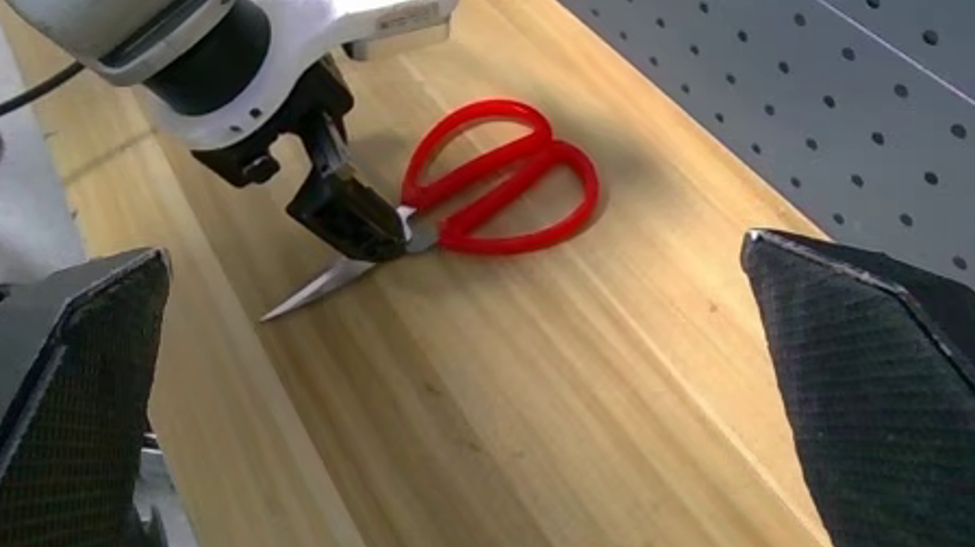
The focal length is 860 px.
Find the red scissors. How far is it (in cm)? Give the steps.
Pixel: (530, 157)
Endpoints: (404, 177), (598, 177)
Apparent span = 598 − 404 = 194 px
Real span ≈ 9.0 cm
Depth = focal length × real span ÷ apparent span = 860 × 9.0 ÷ 194 = 39.9 cm
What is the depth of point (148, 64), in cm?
28.0
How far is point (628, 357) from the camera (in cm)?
34.3
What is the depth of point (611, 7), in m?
0.45
